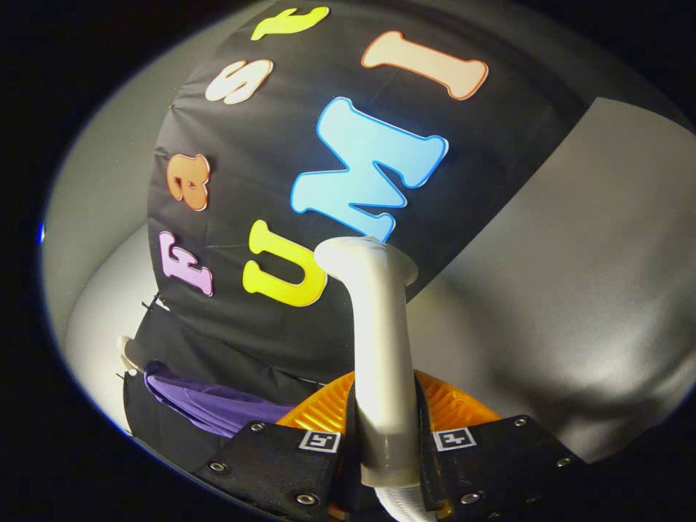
camera depth of the steamer located at (378, 348): 0.113 m
the surface at (192, 322) or the surface at (513, 123) in front: the surface at (513, 123)
the surface at (192, 187) depth value: 0.655 m
the surface at (533, 121) z-depth: 0.328 m
camera depth of the surface at (235, 135): 0.532 m
the steamer located at (378, 348) distance from the surface at (535, 381): 0.127 m
greater camera distance (the surface at (535, 381), the surface at (356, 174)): the surface at (356, 174)
